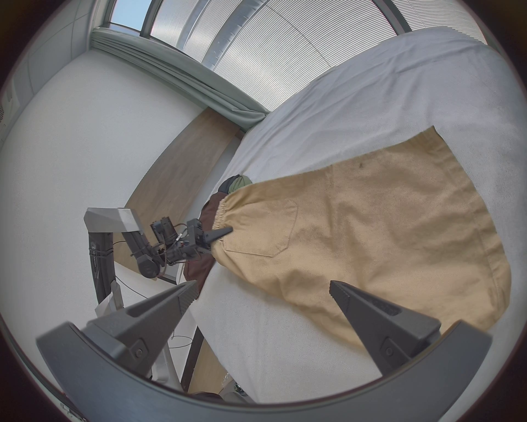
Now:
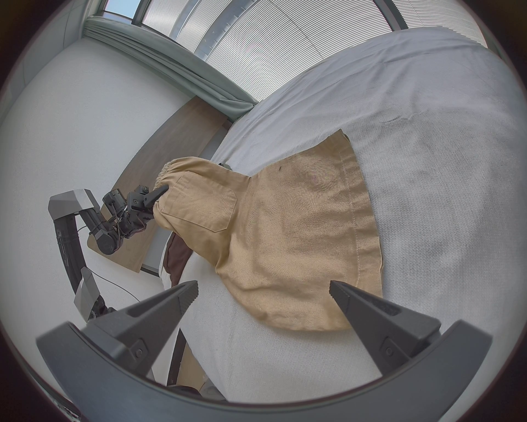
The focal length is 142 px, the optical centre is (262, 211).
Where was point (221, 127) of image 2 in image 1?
[234, 137]
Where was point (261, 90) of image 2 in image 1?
[271, 99]
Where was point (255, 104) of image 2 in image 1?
[267, 113]
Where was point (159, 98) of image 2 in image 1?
[172, 109]
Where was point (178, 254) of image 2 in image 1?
[200, 264]
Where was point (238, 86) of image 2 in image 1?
[250, 96]
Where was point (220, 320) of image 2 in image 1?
[252, 328]
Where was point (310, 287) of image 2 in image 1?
hidden
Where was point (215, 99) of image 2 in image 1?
[228, 110]
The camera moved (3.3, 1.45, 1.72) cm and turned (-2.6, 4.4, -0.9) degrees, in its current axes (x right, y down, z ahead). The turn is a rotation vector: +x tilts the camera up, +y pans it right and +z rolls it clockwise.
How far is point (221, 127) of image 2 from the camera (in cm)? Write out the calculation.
In image 1: (234, 137)
Lens distortion: too large to triangulate
Depth by eye ~ 119.9 cm
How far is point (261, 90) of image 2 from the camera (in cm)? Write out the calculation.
In image 1: (271, 99)
Lens distortion: too large to triangulate
Depth by eye ~ 98.7 cm
